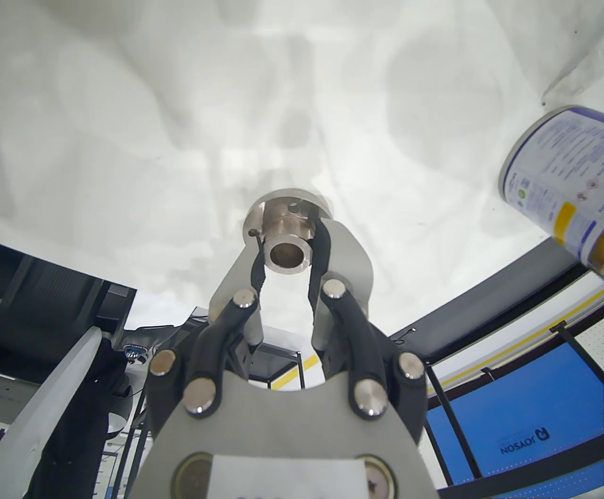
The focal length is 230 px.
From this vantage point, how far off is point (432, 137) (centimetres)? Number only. 11.2
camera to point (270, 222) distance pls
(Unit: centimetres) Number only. 12.8
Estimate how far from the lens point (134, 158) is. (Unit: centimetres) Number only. 11.1
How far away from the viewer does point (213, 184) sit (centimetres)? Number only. 12.3
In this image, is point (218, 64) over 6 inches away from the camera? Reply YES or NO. NO
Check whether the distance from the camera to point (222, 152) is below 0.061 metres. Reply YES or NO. NO
